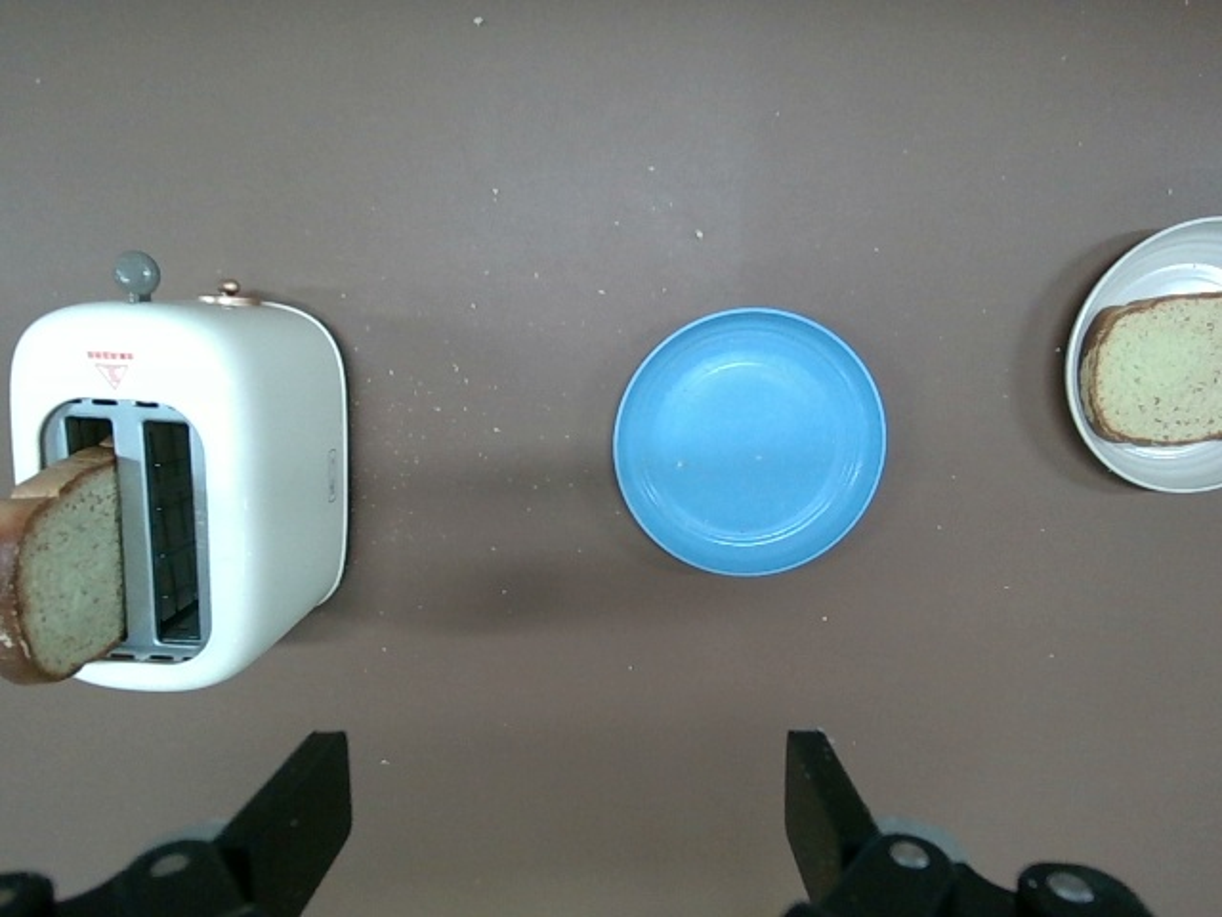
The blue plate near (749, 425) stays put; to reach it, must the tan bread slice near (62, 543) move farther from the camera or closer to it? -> Farther
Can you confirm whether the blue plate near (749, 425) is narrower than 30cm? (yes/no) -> Yes
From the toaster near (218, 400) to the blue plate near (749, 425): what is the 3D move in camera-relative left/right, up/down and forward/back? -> Right by 31.2cm, down by 0.5cm, forward by 16.0cm
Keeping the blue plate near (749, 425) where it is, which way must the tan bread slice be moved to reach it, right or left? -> Right
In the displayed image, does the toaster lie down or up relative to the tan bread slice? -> Up
